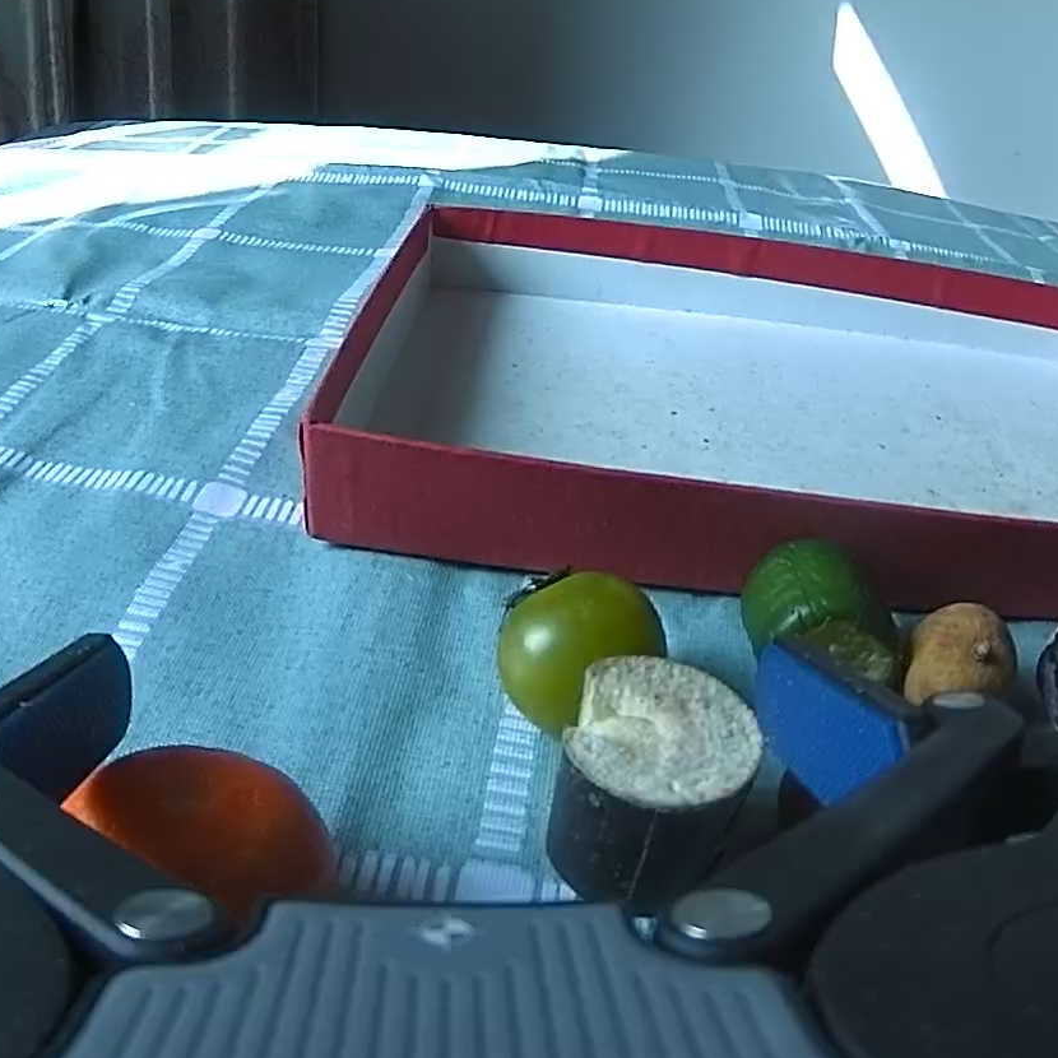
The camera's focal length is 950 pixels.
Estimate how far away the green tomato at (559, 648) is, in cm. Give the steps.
True size ≈ 3.3 cm
Opposite edges: (505, 690), (637, 589)
Size in the image = √((637 − 505)² + (690 − 589)²) = 166 px
Distance = focal length × true size ÷ size in the image = 950 × 3.3 ÷ 166 = 18.9 cm
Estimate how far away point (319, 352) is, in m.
0.335
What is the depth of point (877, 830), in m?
0.069
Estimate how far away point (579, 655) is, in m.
0.174
